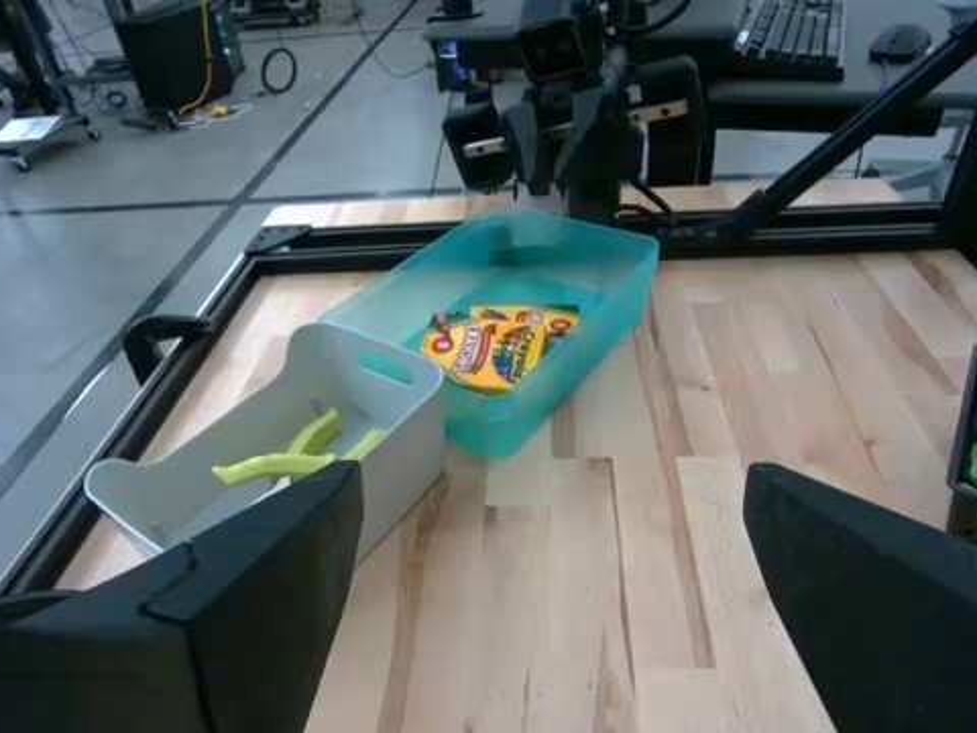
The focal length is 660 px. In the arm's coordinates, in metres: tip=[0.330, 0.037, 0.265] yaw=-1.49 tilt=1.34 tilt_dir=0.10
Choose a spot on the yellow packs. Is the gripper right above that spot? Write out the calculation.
Yellow packs: pixel (499, 341)
Spot straight below the gripper: below the image
Error right in the image ≈ -0.026 m
Error up in the image ≈ 0.399 m
Image right, in the arm's axes = (cos(yaw), sin(yaw)) = (cos(-1.49), sin(-1.49)) = (0.081, -0.997)
Image up, in the arm's axes = (-sin(yaw), cos(yaw)) = (0.997, 0.081)
Move = error right × image right + error up × image up = -0.026 × (0.081, -0.997) + 0.399 × (0.997, 0.081) = (0.396, 0.058) m
New position = tip + move = (0.330, 0.037) + (0.396, 0.058) = (0.726, 0.095) m
Distance to move = √(0.396² + 0.058²) = 0.400 m
Lined up (within 0.02 m)? 0.400 ≥ 0.02, so no
